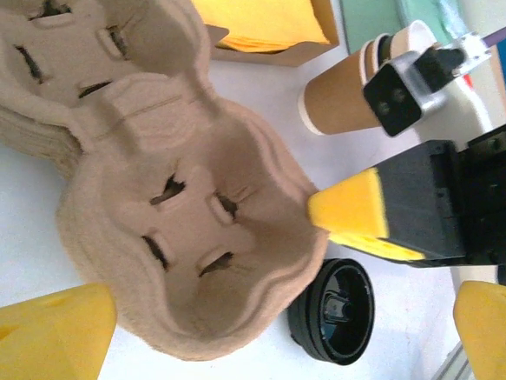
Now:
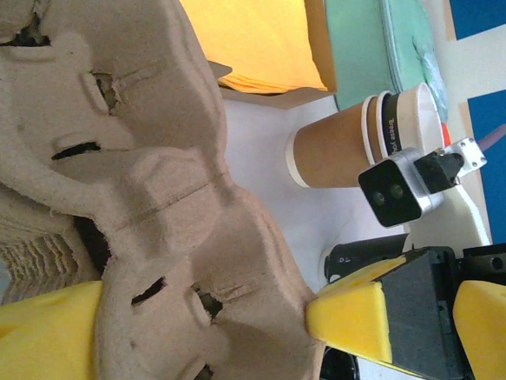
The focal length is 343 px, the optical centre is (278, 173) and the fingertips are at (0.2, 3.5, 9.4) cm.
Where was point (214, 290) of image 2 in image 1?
[229, 194]
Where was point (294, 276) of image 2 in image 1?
[293, 173]
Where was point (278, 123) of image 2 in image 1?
[287, 80]
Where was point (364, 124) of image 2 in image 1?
[363, 66]
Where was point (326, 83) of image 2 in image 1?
[328, 36]
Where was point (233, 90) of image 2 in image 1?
[236, 51]
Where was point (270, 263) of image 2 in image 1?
[265, 162]
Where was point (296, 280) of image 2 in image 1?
[295, 176]
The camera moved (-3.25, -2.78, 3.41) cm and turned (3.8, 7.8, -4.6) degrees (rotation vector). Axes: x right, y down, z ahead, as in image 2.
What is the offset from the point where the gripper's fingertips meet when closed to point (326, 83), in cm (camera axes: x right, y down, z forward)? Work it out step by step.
Match in image 1: (328, 36)
Lens distortion: small
With the camera's turn undone = (328, 36) rotated by (-3.8, -7.8, 4.6) degrees = (290, 66)
Parallax in x = 290 - 326 = -36 px
Pixels from centre = 290 - 278 = 12 px
Depth = (focal length * move right - pixels from centre * move ahead) / parallax = (343 * (-3.25) - 12 * 3.41) / (-36) = (-1114.75 - 40.92) / (-36) = -1155.67 / (-36) = 32.1 cm
Right of the camera = (x - centre x) * depth / focal length = (326 - 278) * 32.1 / 343 = 4.5 cm
Down from the camera = (y - centre y) * depth / focal length = (83 - 173) * 32.1 / 343 = -8.4 cm
From the fingertips = (right, down, depth) - fingertips = (4.5, -8.4, 32.1) - (0.2, 3.5, 9.4) = (4.3, -11.9, 22.7) cm
Is that point where the fingertips would close? no
